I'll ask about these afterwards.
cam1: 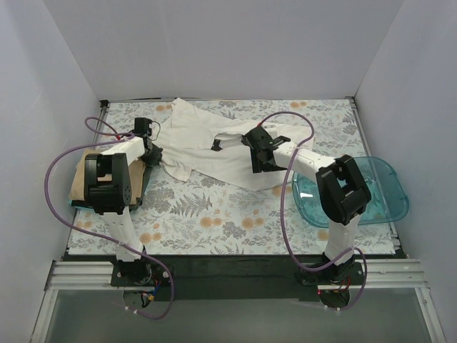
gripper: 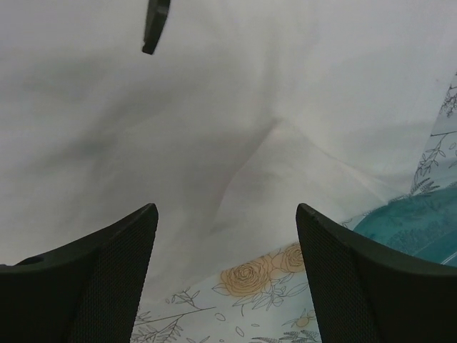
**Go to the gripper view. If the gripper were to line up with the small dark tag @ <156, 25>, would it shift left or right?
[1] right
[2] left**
2

